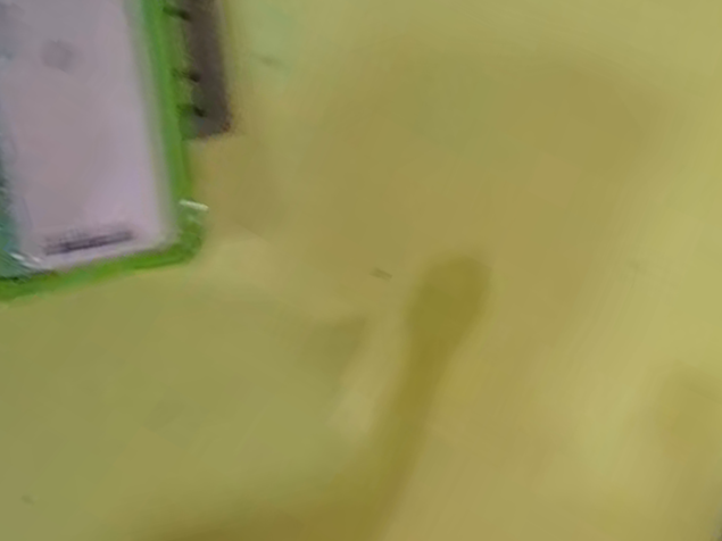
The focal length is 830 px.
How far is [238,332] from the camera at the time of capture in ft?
2.470

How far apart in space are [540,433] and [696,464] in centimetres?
28.3

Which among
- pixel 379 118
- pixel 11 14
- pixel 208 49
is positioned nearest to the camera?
pixel 11 14

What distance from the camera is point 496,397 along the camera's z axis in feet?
3.124

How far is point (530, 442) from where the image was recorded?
1.020 metres

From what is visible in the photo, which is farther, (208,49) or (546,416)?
(546,416)

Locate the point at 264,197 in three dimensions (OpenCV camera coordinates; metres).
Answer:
(-0.077, -0.060, 0.681)

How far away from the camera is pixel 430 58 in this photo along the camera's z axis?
696 mm

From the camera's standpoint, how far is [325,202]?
71.6cm

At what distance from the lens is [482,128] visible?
75.8cm

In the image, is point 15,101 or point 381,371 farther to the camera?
point 381,371

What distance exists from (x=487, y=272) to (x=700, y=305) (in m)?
0.349

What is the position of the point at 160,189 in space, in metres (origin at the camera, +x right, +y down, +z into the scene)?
(-0.110, -0.046, 0.470)

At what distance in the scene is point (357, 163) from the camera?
2.345ft

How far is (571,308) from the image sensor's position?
937mm

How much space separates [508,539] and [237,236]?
61.8 centimetres

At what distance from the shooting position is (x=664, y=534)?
3.971ft

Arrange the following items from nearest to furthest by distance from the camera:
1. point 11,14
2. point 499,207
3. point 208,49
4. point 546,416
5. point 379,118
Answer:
point 11,14
point 208,49
point 379,118
point 499,207
point 546,416

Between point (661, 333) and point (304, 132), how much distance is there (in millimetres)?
576

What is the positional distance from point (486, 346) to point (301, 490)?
0.240 m

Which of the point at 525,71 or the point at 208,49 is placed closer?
the point at 208,49

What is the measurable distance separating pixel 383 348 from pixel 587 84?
33.2 centimetres

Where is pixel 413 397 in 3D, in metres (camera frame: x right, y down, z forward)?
(0.056, 0.130, 0.882)
